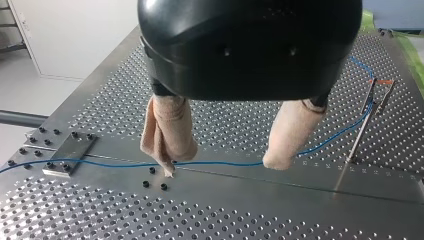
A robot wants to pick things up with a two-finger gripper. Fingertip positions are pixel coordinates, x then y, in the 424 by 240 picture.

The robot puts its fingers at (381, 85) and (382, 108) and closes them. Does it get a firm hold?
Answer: Yes

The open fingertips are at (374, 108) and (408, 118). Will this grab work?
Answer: No

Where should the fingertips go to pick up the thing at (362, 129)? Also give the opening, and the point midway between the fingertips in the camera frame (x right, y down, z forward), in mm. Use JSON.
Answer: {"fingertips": [[365, 91], [396, 101]], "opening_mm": 45, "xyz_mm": [251, -50, 464]}

